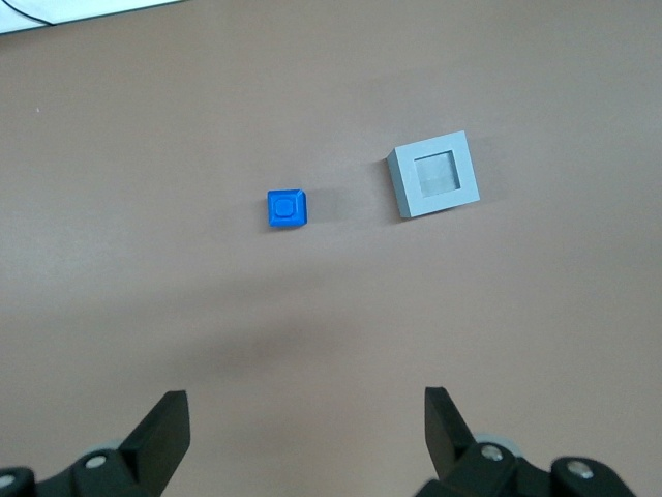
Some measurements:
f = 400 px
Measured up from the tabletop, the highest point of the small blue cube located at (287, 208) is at 7 centimeters.
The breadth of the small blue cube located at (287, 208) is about 5 centimeters.
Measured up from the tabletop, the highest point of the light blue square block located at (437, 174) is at 8 centimeters.
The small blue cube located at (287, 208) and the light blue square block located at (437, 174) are 20 centimeters apart.
